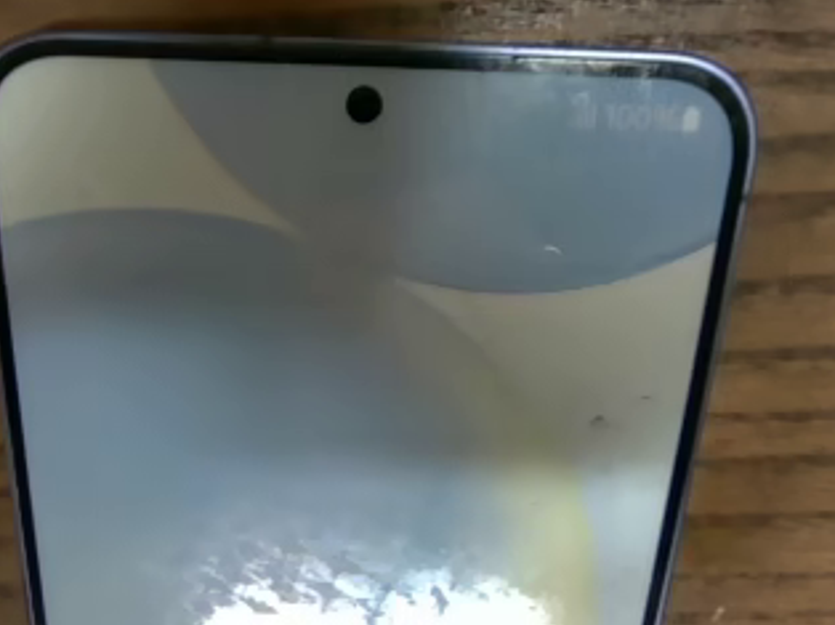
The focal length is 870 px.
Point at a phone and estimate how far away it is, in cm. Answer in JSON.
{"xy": [362, 251], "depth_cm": 9.0}
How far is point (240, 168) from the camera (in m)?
0.086
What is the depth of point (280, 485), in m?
0.100
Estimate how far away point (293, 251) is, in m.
0.089
